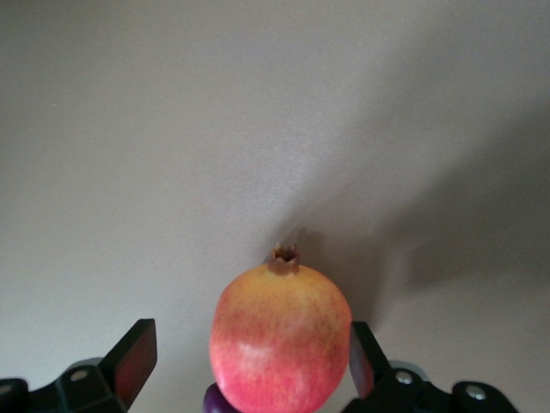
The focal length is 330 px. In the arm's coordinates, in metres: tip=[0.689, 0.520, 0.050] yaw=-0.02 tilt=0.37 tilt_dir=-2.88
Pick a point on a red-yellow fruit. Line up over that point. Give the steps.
Red-yellow fruit: at (281, 340)
Spot straight below the gripper: (255, 329)
Error right in the image ≈ 0.018 m
Error up in the image ≈ 0.005 m (measured in the arm's xy plane; from this camera angle, the point appears below the landing spot)
Image right, in the arm's axes = (cos(yaw), sin(yaw)) = (cos(-0.02), sin(-0.02)) = (1.000, -0.020)
Image up, in the arm's axes = (-sin(yaw), cos(yaw)) = (0.020, 1.000)
Move = error right × image right + error up × image up = 0.018 × (1.000, -0.020) + 0.005 × (0.020, 1.000) = (0.018, 0.005) m
Goal = tip + move = (0.689, 0.520) + (0.018, 0.005) = (0.707, 0.525) m
Distance to move = √(0.018² + 0.005²) = 0.019 m
Lined up already (within 0.02 m)? 0.019 < 0.02, so yes
